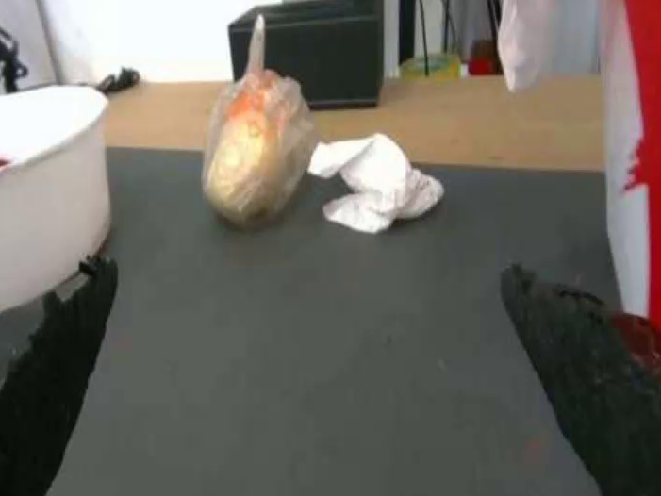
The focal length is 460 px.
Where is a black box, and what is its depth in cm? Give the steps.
Location: (323, 42)
Edge pixels: (232, 56), (381, 49)
Size in the image = √((381 - 232)² + (56 - 49)²) = 149 px
Real size ≈ 20.0 cm
Depth = focal length × real size / size in the image = 460 × 20.0 / 149 = 61.7 cm
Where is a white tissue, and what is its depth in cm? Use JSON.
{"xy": [389, 187], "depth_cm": 36.7}
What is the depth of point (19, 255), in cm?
34.5
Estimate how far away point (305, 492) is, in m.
0.221
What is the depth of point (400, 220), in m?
0.389
